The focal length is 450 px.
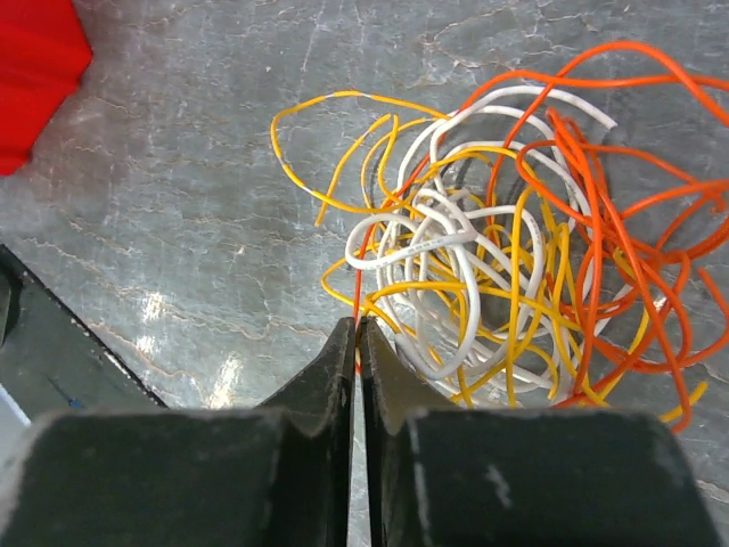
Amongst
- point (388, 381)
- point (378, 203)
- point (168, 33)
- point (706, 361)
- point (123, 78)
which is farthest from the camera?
point (123, 78)

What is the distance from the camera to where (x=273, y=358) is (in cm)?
24.2

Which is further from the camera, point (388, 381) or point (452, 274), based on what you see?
point (452, 274)

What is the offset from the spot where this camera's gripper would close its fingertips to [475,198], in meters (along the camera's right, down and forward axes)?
(0.047, -0.048, 0.029)

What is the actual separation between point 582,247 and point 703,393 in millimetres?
63

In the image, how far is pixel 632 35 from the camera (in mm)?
151

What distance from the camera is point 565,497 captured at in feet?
0.100

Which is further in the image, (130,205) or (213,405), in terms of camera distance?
(130,205)

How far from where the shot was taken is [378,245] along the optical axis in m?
0.190

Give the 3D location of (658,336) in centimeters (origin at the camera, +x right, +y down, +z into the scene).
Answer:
(8.9, 1.9, 13.3)

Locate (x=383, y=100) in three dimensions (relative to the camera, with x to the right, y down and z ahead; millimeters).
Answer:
(9, -77, 198)

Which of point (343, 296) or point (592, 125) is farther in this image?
point (343, 296)

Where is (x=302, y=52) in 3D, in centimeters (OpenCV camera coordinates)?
(-2.9, -10.8, 21.7)

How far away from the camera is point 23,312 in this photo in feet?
1.215

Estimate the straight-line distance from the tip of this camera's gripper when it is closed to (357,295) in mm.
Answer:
55

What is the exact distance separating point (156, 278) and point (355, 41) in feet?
0.618

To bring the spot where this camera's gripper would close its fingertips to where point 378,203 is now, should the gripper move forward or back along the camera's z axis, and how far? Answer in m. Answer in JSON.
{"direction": "forward", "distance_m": 0.054}

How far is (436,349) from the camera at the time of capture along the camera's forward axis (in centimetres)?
18.9

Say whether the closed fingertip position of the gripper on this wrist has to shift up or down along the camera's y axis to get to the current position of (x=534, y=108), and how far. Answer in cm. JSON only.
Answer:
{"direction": "up", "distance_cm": 7.7}

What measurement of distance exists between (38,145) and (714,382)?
44.0cm

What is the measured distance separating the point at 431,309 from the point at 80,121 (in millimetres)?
290

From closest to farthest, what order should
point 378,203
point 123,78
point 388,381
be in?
point 388,381 → point 378,203 → point 123,78

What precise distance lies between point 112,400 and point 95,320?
5.9 cm

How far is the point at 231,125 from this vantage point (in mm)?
243

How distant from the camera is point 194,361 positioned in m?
0.274

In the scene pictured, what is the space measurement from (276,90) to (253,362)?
0.146 meters

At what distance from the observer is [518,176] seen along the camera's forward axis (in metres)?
0.173
